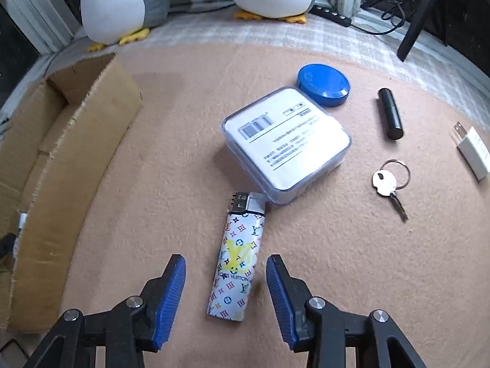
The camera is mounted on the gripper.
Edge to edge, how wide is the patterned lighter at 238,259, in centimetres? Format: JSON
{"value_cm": 2.4}
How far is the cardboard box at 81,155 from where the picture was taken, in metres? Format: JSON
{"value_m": 0.143}
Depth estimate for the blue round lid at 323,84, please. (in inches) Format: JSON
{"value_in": 6.3}
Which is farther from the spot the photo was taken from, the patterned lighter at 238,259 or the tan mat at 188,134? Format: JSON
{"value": "tan mat"}
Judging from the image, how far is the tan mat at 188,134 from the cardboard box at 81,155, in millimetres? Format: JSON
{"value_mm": 91}
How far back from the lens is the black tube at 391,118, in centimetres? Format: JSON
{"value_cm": 13.8}
